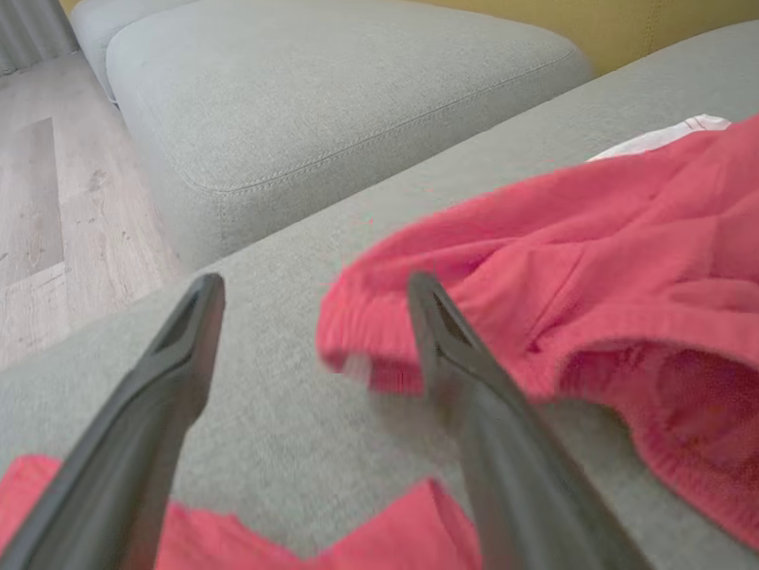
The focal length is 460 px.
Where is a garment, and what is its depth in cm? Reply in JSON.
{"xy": [652, 286], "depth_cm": 15.2}
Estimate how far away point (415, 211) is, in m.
0.302
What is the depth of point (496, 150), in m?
0.362
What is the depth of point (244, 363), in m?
0.229
